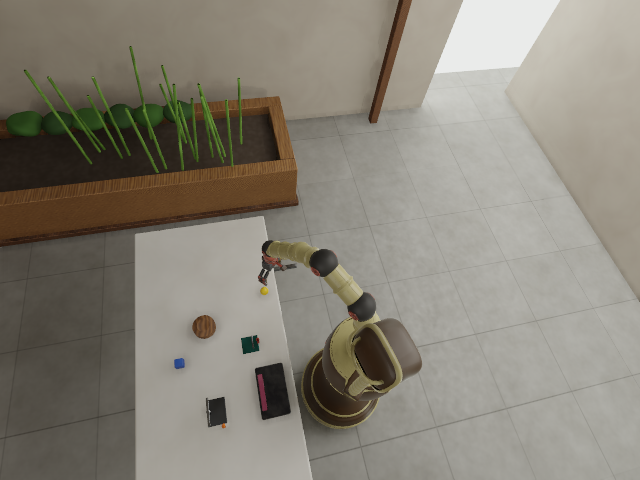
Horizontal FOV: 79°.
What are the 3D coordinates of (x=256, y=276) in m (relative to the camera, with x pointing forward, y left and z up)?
(2.317, 0.380, -0.219)

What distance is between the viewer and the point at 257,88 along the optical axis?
3563 mm

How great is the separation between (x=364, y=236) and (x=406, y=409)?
1409mm

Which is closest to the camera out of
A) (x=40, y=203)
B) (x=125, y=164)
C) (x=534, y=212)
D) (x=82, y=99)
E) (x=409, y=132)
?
(x=40, y=203)

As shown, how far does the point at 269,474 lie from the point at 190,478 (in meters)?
0.364

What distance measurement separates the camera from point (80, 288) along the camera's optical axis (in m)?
2.939

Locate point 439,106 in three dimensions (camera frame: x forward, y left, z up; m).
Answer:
(4.290, -1.326, 1.481)

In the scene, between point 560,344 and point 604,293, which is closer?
point 560,344

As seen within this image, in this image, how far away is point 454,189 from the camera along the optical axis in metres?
3.732

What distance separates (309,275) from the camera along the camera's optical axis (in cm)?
315.8

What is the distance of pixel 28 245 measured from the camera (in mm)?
3070

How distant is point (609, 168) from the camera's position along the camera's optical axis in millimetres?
3387

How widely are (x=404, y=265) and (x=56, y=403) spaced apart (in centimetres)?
270.2

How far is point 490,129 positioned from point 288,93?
2210mm

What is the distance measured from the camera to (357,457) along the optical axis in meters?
2.551

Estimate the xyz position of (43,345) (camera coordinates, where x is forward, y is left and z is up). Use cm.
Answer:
(271.8, 194.3, -74.2)

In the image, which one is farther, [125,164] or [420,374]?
[125,164]

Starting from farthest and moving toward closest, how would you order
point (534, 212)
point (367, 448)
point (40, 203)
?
point (534, 212), point (40, 203), point (367, 448)

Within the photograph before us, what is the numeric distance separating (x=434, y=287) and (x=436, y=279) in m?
0.078

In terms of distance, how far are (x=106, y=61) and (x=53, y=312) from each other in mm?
1960

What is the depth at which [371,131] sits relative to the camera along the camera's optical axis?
13.162 feet

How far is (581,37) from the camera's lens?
11.338 ft

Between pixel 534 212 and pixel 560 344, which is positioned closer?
pixel 560 344
